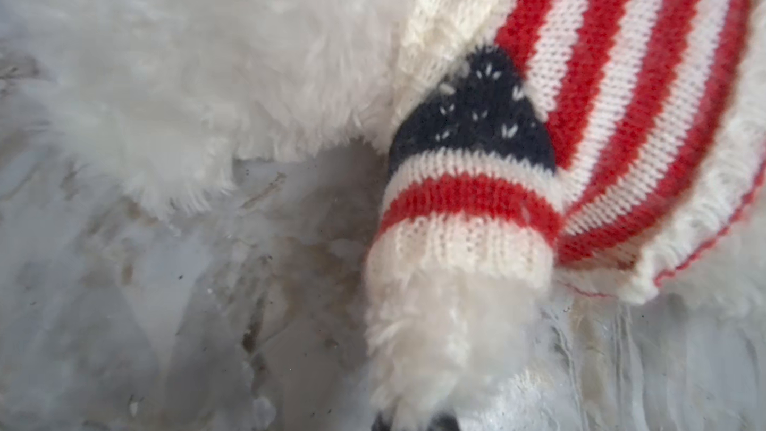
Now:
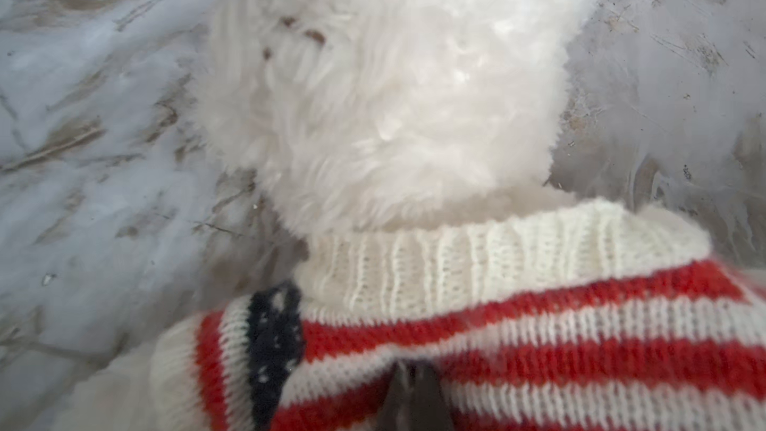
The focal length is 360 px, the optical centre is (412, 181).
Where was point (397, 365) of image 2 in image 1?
moved
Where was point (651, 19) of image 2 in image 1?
out of view
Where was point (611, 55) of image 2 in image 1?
out of view
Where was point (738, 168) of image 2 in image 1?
hidden
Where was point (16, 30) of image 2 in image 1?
out of view
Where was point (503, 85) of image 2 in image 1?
out of view
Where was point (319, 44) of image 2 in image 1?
out of view
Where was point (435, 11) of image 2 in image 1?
out of view
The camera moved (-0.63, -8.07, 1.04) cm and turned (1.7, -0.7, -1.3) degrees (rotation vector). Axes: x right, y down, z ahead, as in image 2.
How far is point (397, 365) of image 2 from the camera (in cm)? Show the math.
In image 1: it moved, so can't triangulate
Estimated depth: about 8.6 cm
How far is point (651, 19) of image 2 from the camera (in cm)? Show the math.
In image 1: out of view, so can't triangulate
Estimated depth: about 26.7 cm
